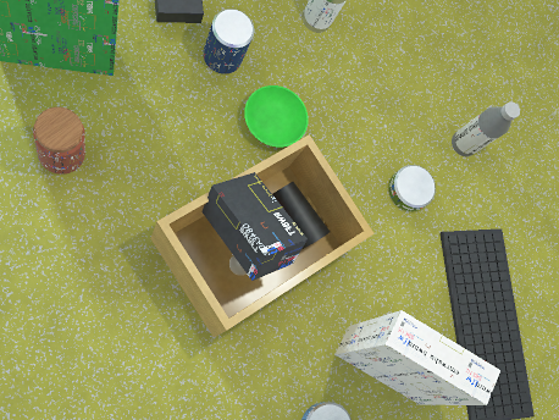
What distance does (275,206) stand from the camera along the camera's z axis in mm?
1109

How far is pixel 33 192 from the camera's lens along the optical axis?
116.6 centimetres

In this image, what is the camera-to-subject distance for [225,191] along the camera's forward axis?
3.594 feet

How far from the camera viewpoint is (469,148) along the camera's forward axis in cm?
136.3

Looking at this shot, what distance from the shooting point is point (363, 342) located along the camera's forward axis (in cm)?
111.6

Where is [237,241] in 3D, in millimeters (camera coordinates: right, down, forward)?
(-65, 49, 1082)

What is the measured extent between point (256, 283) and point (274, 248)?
18.5cm

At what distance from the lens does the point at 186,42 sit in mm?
1309

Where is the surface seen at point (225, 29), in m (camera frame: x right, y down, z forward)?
(-0.093, -0.307, 1.212)

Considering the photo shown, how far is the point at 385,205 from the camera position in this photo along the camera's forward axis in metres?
1.33

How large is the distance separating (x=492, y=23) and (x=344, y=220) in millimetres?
610

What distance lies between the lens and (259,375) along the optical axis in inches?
46.50

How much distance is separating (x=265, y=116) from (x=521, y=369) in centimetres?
67.0
